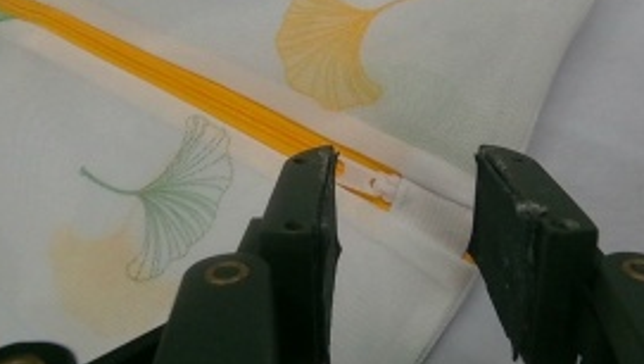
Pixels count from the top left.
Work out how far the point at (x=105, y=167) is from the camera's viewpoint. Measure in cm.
Its depth is about 19 cm.
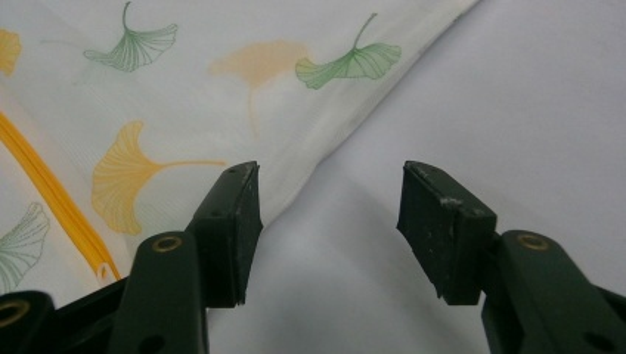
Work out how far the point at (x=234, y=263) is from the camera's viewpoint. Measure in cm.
Its depth is about 7 cm.
